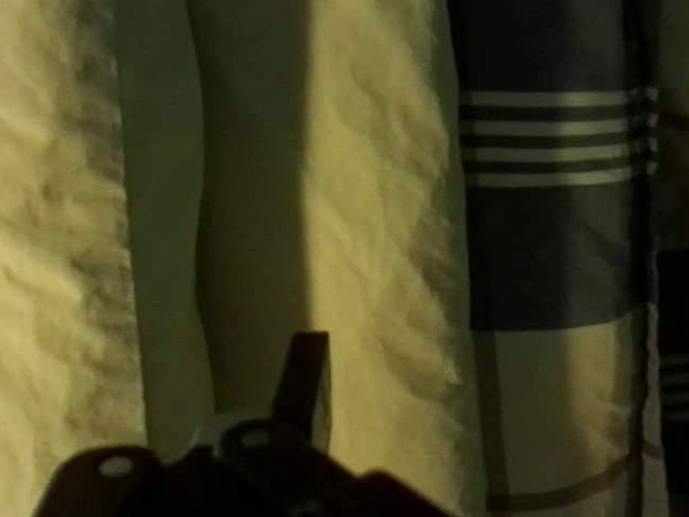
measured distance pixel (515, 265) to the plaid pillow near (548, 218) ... 23 mm
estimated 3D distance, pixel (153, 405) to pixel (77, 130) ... 75 mm
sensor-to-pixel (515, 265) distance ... 321 mm
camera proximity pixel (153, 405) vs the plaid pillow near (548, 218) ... pixel (153, 405)
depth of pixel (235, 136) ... 248 mm
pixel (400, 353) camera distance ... 260 mm
